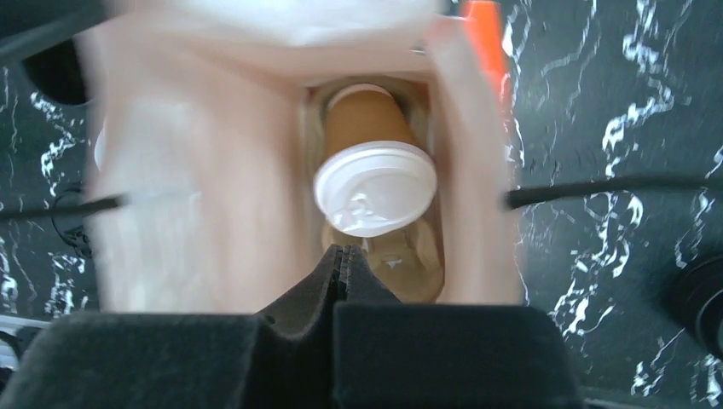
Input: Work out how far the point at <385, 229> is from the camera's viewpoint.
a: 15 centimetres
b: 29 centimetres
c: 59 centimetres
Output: b
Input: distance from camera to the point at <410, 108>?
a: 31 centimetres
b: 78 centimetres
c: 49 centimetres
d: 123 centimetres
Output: a
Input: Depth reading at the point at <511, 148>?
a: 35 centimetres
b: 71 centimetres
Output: a
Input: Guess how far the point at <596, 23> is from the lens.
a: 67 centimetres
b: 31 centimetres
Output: b
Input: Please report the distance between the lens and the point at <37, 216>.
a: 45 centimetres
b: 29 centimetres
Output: a
